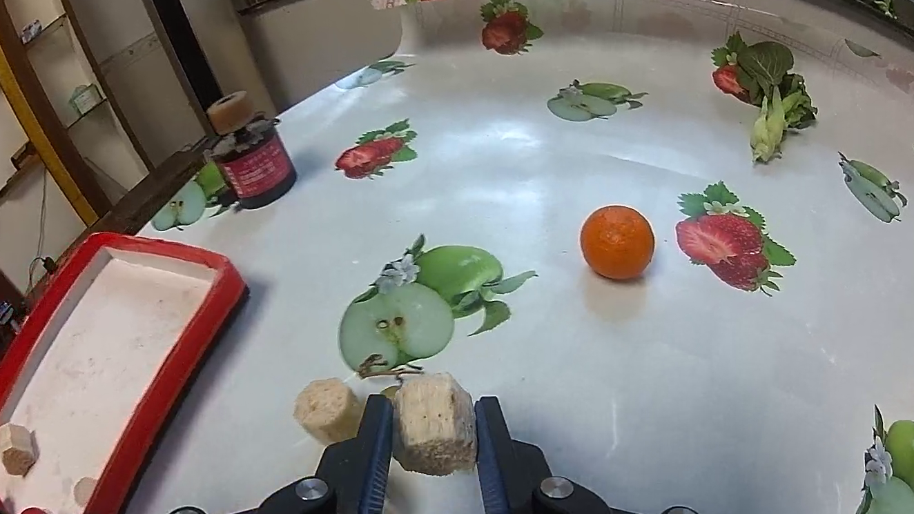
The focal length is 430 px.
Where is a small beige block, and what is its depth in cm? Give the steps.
Position in the image: (435, 417)
Endpoints: (434, 374), (435, 475)
Apparent size = sqrt((435 - 434)^2 + (475 - 374)^2) = 101 px
Physical size ≈ 2.9 cm
Depth = focal length * physical size / apparent size = 430 * 2.9 / 101 = 12.3 cm
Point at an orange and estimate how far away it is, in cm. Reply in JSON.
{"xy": [616, 236], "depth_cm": 17.8}
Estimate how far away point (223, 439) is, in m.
0.185
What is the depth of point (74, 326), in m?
0.261
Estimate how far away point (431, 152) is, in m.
0.314
